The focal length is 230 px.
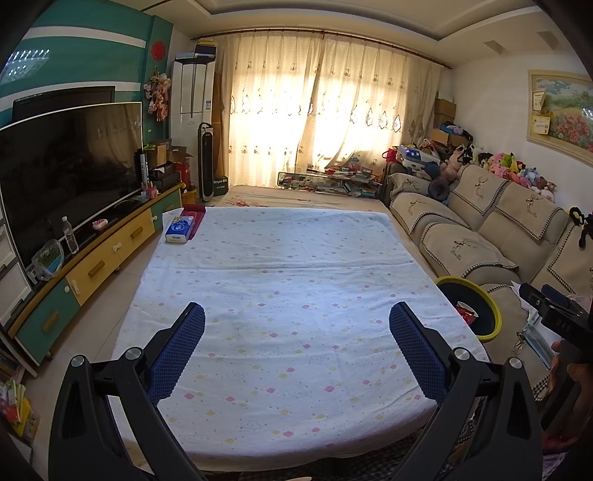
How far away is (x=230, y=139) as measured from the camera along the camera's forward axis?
9.229 ft

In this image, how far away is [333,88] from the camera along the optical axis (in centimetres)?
243.7

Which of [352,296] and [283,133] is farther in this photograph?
[283,133]

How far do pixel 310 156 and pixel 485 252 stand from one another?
246.2cm

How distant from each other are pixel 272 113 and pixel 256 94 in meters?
0.365

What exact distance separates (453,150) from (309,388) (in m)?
2.935

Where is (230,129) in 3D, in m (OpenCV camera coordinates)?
(-0.875, -1.555, 2.749)

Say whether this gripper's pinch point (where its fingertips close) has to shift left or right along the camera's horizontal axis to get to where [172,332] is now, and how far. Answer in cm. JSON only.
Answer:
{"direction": "left", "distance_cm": 5.0}

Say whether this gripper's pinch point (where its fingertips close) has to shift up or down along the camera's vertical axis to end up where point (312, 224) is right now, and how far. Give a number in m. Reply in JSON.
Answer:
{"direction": "up", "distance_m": 0.088}

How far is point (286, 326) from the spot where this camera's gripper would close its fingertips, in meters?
0.215

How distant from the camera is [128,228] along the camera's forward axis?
1.432 meters

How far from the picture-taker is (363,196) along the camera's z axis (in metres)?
2.698

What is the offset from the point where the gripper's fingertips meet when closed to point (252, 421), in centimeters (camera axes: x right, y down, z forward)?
(-4.7, 16.5, 6.5)

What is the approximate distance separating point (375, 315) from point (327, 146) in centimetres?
290.2

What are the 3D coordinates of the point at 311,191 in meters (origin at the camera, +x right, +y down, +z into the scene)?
(0.201, -0.651, 2.775)

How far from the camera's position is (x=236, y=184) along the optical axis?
3.055m

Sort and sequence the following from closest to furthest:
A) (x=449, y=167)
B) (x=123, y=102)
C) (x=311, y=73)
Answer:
(x=123, y=102), (x=449, y=167), (x=311, y=73)

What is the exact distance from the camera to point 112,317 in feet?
3.413

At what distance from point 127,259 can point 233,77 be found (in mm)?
2576

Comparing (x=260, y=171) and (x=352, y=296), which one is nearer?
(x=352, y=296)

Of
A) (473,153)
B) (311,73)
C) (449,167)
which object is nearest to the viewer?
(473,153)

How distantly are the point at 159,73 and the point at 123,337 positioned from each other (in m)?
2.879

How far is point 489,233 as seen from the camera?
1.361m

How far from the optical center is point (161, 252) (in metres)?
0.449

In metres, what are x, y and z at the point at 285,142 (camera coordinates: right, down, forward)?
(-0.120, -1.359, 2.847)

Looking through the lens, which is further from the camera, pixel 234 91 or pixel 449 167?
pixel 234 91

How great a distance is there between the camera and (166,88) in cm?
182.1
